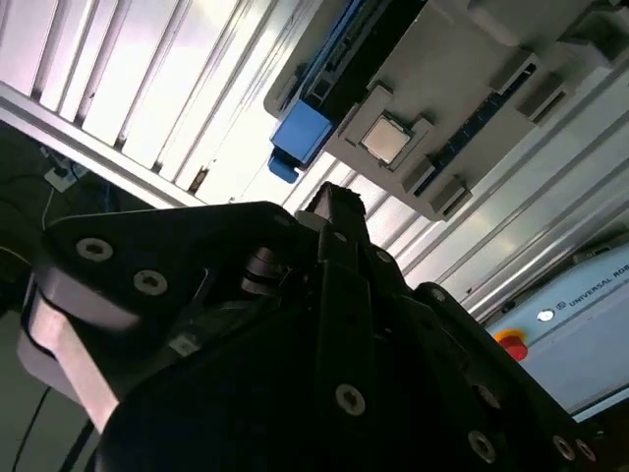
(1) How far into the scene is the point at x=247, y=190, counting from the camera (centimetres)? Answer in JSON.
Solution: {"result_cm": 39.5}
(2) I'd like the distance from the camera to the point at x=39, y=197. Report lengths in centimetres. Answer in JSON.
Solution: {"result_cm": 134.5}
(3) Please report how much more distance separates the camera from the point at x=410, y=261 than from the point at x=161, y=29. Report lengths in centimetres. Answer in JSON.
Solution: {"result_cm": 11.1}
(4) distance from camera to the point at x=596, y=170 (centimetres)? Answer in JSON.
Solution: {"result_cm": 36.7}
(5) distance from the point at x=535, y=207 to the point at x=161, y=29 (centimetres)? Answer in JSON.
Solution: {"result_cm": 38.4}
(6) Report the depth value at the point at x=452, y=254. Report lengths in centimetres. Answer in JSON.
Solution: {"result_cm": 42.5}
(7) What's the depth to the point at x=535, y=207 (centimetres)? Answer in JSON.
Solution: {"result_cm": 39.0}
